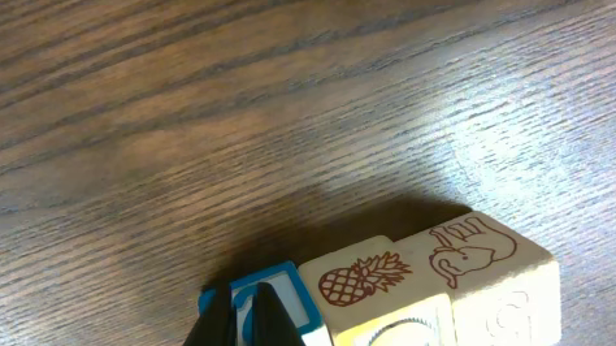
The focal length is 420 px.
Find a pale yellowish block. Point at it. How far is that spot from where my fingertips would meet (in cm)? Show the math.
Where the fingertips would meet: pixel (243, 307), depth ~ 9.5 cm
Pale yellowish block: pixel (384, 305), depth ~ 10.4 cm
Ahead = object depth - fingertip depth = 10.4 - 9.5 = 0.9 cm
Right of the fingertips ~ 3.5 cm
Down from the fingertips ~ 0.3 cm
Distance = sqrt(ahead**2 + right**2 + down**2) = sqrt(0.9**2 + 3.5**2 + 0.3**2) = 3.6 cm
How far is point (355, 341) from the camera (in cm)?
10.1
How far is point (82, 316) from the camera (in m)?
0.118
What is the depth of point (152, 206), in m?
0.113
